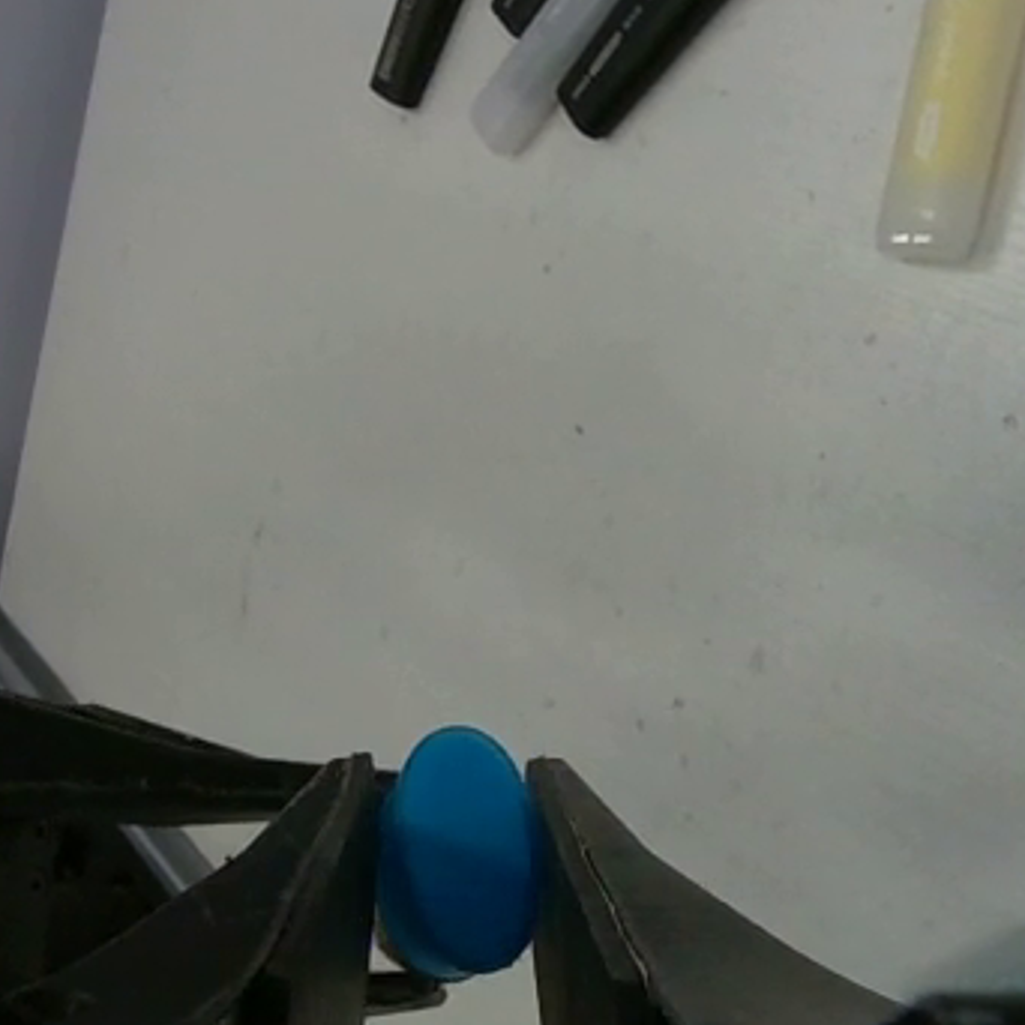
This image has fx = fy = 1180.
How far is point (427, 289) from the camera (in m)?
0.42
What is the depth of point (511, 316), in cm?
39.0
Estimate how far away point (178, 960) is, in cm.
8.1
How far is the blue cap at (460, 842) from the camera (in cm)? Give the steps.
True span ~ 2.7 cm
Edge pixels: (460, 726), (460, 978)
Span in the image = 978 - 726 = 252 px
Distance = focal length * true span / span in the image = 1180 * 2.7 / 252 = 12.6 cm
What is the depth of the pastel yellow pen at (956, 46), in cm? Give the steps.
True span ~ 2.2 cm
Edge pixels: (921, 38), (1018, 61)
Span in the image = sqrt((1018 - 921)**2 + (61 - 38)**2) = 100 px
Distance = focal length * true span / span in the image = 1180 * 2.2 / 100 = 26.0 cm
